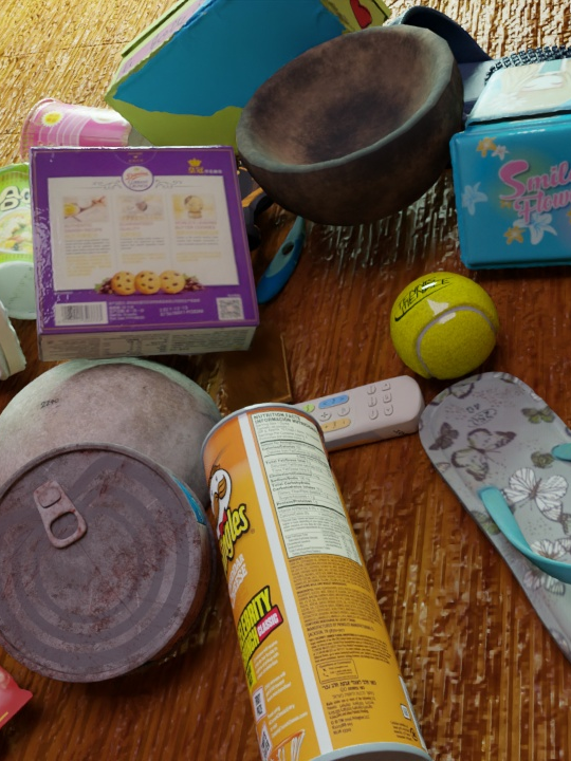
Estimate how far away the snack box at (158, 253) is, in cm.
65.8
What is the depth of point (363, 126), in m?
0.660
